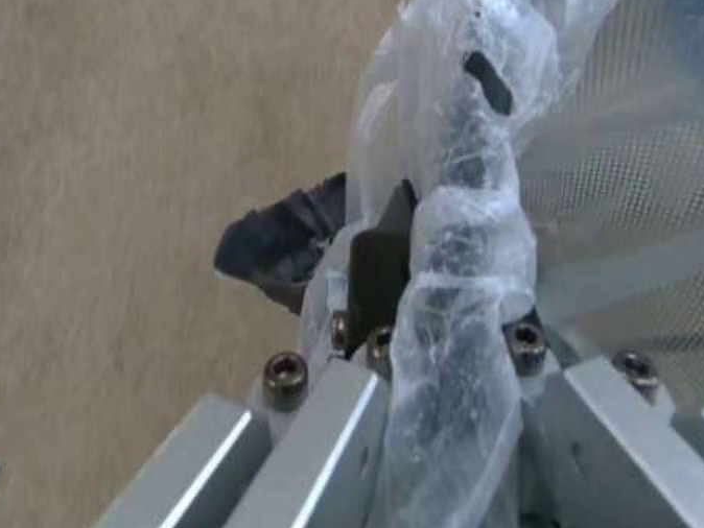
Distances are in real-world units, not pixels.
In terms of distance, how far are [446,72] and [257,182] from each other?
33.7cm

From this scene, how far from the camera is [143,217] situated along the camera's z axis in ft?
1.359

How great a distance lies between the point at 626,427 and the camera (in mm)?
76

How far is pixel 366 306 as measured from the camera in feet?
0.410

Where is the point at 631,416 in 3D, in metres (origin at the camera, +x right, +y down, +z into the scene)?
(0.043, 0.018, 0.078)

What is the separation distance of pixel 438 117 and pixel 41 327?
1.215 feet

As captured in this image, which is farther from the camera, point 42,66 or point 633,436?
point 42,66

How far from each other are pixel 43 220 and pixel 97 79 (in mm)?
101

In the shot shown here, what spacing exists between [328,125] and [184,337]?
18.3 centimetres

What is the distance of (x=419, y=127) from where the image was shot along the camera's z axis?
0.126m

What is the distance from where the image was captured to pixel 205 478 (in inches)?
3.00

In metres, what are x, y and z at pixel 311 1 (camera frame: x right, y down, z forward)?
(-0.038, -0.191, 0.487)

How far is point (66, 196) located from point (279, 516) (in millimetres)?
409

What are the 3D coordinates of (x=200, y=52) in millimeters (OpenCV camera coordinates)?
(-135, -142, 457)

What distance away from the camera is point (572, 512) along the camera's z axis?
0.090m

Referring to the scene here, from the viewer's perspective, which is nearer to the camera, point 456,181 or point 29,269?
point 456,181

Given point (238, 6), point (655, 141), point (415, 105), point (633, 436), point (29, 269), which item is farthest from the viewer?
point (238, 6)

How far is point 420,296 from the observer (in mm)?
106

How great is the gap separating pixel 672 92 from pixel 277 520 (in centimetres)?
20.9

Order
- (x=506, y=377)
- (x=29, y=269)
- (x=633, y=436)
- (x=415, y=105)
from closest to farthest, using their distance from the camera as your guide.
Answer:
(x=633, y=436)
(x=506, y=377)
(x=415, y=105)
(x=29, y=269)

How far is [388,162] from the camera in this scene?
0.491 ft

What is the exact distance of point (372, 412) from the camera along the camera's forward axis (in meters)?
0.090

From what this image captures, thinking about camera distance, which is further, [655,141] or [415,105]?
[655,141]
